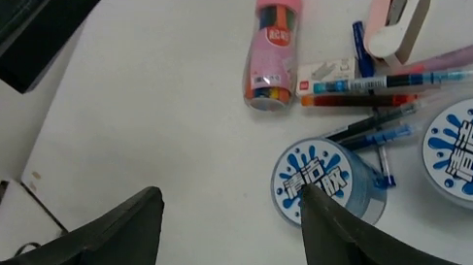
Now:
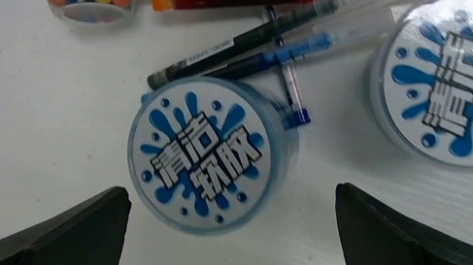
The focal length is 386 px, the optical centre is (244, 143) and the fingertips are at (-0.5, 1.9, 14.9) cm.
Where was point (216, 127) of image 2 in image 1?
[323, 166]
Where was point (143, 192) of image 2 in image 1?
[275, 201]
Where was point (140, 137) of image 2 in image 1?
[280, 169]
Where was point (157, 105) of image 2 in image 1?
[292, 151]
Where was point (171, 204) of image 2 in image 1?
[290, 209]
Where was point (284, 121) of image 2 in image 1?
[375, 181]
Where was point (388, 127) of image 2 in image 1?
[426, 175]
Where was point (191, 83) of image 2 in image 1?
[313, 141]
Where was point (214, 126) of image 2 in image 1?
[322, 165]
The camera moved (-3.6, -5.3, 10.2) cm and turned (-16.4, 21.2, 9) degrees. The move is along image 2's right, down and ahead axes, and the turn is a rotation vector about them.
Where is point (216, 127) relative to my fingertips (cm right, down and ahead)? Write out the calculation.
Same point in image 1: (323, 166)
Lens distortion: small
With the camera's turn undone = (323, 166) rotated by (16.4, -21.2, -9) degrees = (172, 52)
Disparity in y = 52 - 127 = -75 px
Pixels from centre = 52 - 143 = -91 px
Depth = (focal length * move down - pixels from centre * move ahead) / disparity = (386 * (-5.3) - (-91) * 10.2) / (-75) = (-2045.8 - (-928.2)) / (-75) = -1117.6 / (-75) = 14.9 cm
Right of the camera = (x - centre x) * depth / focal length = (216 - 244) * 14.9 / 386 = -1.1 cm
Down from the camera = (y - centre y) * depth / focal length = (127 - 143) * 14.9 / 386 = -0.6 cm
Offset = (right, down, depth) - fingertips = (-1.1, -0.6, 14.9) - (-0.5, 1.9, 14.9) = (-0.6, -2.5, 0.0) cm
Between the fingers? no
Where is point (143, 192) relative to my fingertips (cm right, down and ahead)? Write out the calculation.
Same point in image 1: (275, 201)
Lens distortion: small
With the camera's turn undone = (275, 201) rotated by (16.4, -21.2, -9) degrees = (129, 95)
Disparity in y = 95 - 192 = -97 px
Pixels from centre = 95 - 143 = -48 px
Depth = (focal length * move down - pixels from centre * move ahead) / disparity = (386 * (-5.3) - (-48) * 10.2) / (-97) = (-2045.8 - (-489.6)) / (-97) = -1556.2 / (-97) = 16.0 cm
Right of the camera = (x - centre x) * depth / focal length = (143 - 244) * 16.0 / 386 = -4.2 cm
Down from the camera = (y - centre y) * depth / focal length = (192 - 143) * 16.0 / 386 = 2.0 cm
Offset = (right, down, depth) - fingertips = (-4.2, 2.0, 16.0) - (-0.5, 1.9, 14.9) = (-3.7, 0.1, 1.1) cm
Between the fingers? maybe
